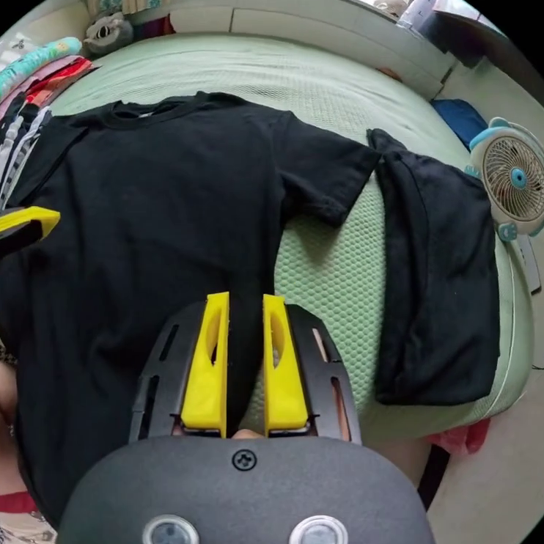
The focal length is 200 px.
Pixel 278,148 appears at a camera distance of 22 centimetres.
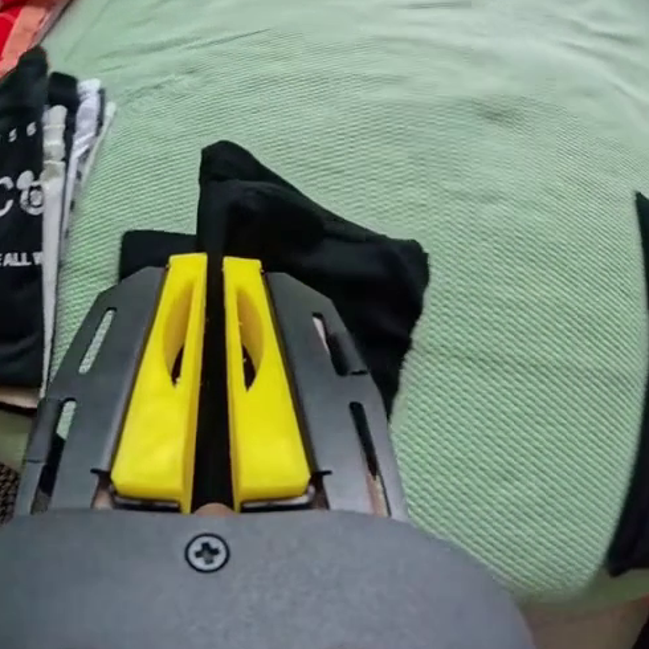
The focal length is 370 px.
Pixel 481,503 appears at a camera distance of 28 centimetres.
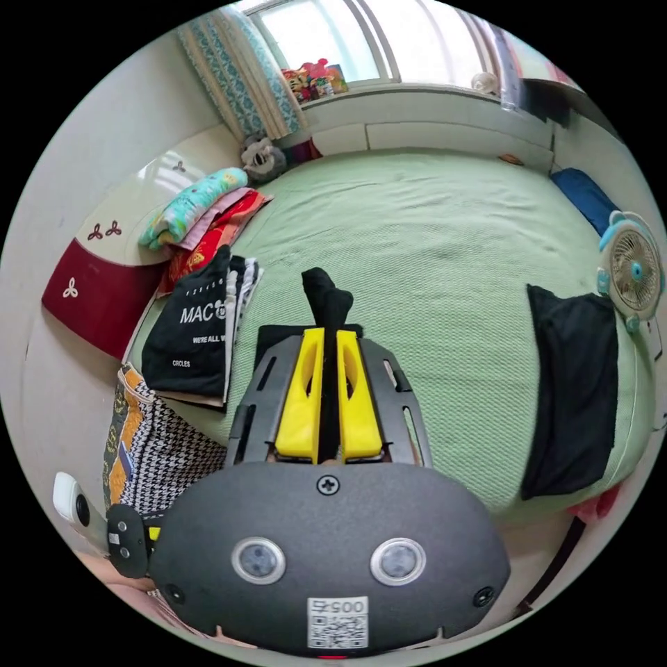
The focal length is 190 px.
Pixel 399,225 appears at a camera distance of 44 centimetres.
